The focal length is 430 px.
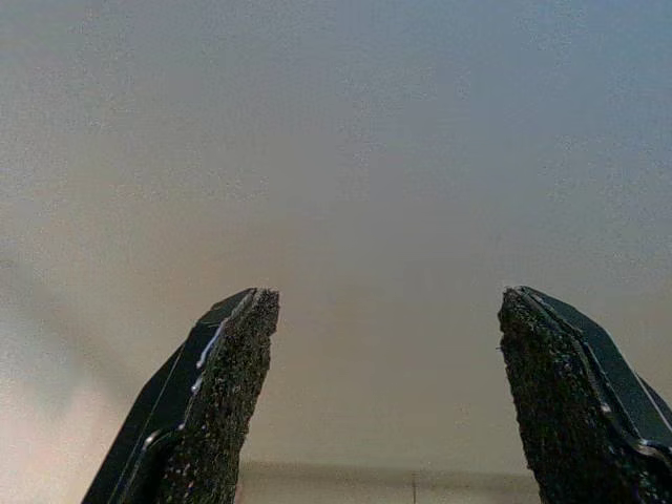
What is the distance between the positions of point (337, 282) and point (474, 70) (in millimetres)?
199

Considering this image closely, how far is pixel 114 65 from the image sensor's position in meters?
0.25

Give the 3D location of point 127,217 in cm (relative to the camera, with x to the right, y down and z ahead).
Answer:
(-16.9, -2.6, 33.8)

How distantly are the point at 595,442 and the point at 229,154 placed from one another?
0.860 ft

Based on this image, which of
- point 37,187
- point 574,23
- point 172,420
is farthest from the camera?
point 37,187

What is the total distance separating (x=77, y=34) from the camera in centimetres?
23.6

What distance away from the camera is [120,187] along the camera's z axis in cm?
31.6

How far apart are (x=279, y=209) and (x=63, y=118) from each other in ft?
0.50

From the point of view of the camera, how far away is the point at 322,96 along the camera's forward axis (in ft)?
0.81

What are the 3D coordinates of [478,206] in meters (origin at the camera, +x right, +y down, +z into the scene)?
(0.094, -0.030, 0.289)

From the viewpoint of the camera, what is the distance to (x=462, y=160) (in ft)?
0.87

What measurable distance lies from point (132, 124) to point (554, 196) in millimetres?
279

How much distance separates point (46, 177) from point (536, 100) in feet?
1.11

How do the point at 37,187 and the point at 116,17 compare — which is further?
the point at 37,187

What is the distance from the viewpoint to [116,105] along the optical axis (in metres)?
0.27

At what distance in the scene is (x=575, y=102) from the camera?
0.763 ft

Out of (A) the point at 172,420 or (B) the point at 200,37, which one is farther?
(B) the point at 200,37

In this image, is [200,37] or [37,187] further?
[37,187]

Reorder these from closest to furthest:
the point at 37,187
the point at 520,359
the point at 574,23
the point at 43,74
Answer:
the point at 520,359 → the point at 574,23 → the point at 43,74 → the point at 37,187

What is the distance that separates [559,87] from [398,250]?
0.15 metres

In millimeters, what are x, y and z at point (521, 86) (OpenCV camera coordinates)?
(99, -89, 230)

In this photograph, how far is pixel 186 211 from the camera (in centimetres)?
32.5

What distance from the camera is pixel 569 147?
25.2 centimetres
